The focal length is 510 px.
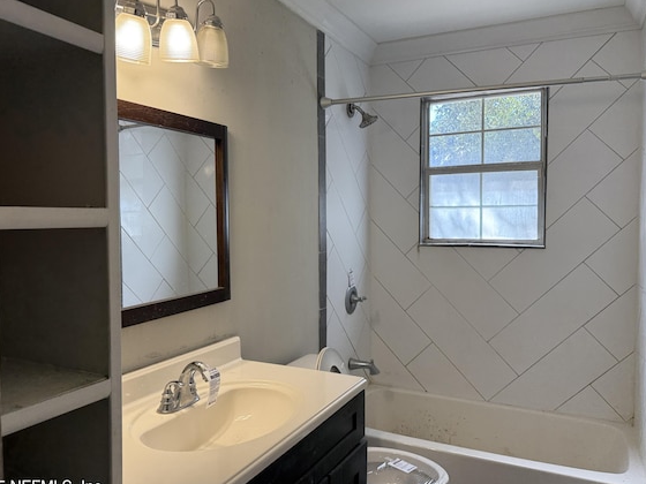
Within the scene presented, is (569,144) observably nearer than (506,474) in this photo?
No

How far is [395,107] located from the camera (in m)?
3.00

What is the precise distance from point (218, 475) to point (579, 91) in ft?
8.19

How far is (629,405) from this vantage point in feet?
8.48

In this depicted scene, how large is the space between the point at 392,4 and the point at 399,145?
2.75 ft

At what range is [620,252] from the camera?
2554 millimetres

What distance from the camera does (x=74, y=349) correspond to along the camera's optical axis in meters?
0.89

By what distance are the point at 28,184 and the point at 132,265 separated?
589 mm

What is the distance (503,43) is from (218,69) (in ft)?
5.53

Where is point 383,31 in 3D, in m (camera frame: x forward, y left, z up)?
(2.78, -0.33, 1.16)

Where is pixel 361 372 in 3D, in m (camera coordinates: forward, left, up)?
(2.99, -0.23, -0.77)

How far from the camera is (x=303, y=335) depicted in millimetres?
2378

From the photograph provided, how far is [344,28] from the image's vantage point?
262 cm

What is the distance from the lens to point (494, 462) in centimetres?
214

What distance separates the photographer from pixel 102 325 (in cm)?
86

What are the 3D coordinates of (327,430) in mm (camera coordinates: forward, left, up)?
(1406, -11, -519)

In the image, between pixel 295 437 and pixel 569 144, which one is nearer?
pixel 295 437

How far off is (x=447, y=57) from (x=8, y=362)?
104 inches

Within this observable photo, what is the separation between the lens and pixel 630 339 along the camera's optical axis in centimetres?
256

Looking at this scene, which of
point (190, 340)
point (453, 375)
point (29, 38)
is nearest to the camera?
point (29, 38)

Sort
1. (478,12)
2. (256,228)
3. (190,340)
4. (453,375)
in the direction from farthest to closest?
(453,375)
(478,12)
(256,228)
(190,340)

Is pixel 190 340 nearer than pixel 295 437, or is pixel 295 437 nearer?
pixel 295 437

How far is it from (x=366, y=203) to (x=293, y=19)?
1180mm
